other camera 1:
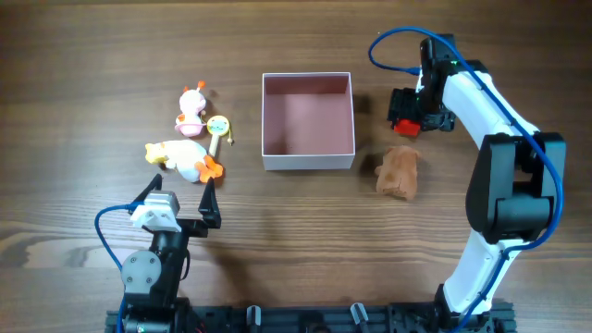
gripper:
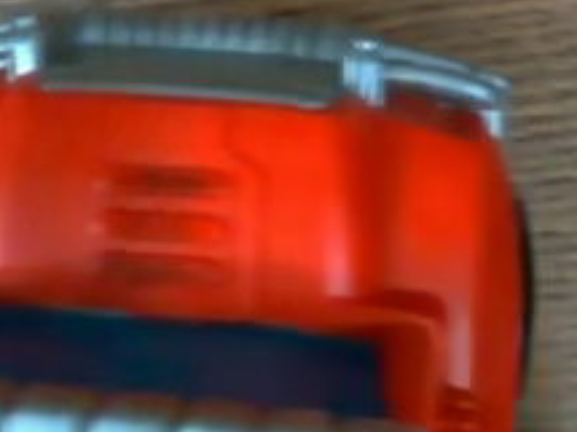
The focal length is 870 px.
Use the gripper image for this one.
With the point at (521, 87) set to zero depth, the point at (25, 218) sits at -0.038 m.
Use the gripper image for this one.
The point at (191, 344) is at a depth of 0.062 m.
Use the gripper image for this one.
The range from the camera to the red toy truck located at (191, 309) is 0.064 m.
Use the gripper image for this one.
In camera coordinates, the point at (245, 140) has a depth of 0.067 m.
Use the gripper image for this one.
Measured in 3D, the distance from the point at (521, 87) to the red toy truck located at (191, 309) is 0.057 m.
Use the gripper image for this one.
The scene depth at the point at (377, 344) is 0.064 m.
